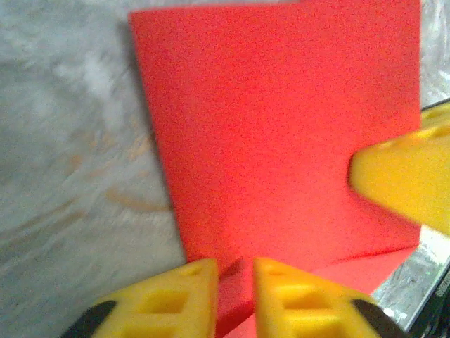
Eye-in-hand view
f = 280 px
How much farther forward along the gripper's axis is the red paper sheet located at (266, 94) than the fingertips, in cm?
1.8cm.
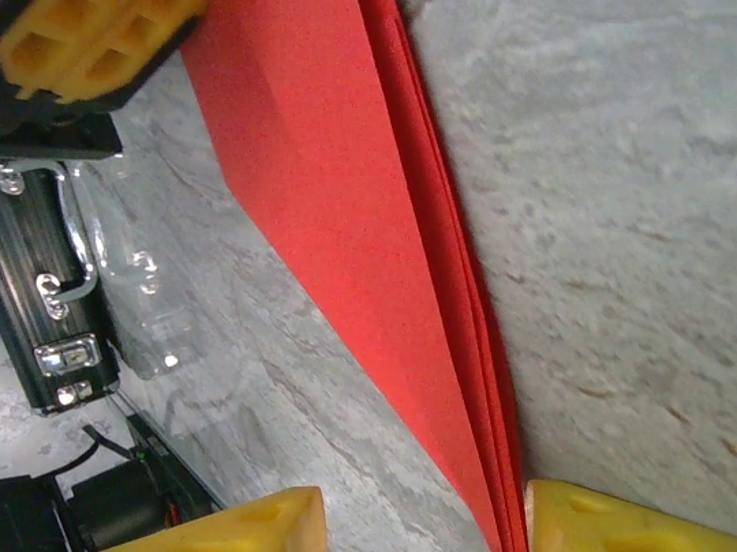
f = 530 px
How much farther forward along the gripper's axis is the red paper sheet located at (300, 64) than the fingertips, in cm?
4.7cm.
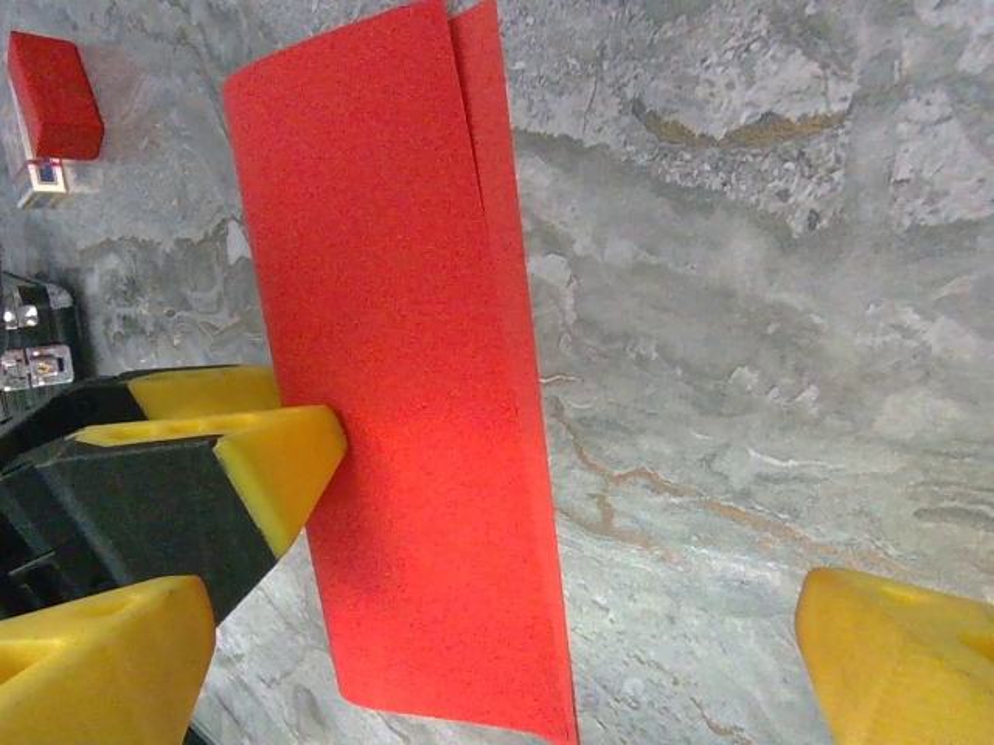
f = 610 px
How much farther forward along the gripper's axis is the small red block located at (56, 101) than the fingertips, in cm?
29.0cm.
